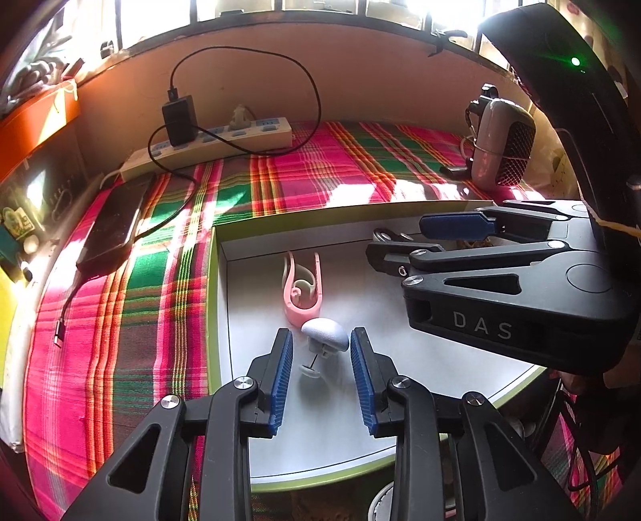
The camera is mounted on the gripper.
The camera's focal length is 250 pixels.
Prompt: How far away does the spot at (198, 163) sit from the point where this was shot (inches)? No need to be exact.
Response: About 11 in

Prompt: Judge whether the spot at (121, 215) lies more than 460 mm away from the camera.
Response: No

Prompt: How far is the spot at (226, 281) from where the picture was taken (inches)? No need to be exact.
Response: About 6 in

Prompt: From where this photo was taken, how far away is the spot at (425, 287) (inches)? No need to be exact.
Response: About 3 in

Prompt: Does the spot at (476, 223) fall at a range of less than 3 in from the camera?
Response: No

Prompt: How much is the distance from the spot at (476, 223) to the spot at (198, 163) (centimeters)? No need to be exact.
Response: About 32 cm

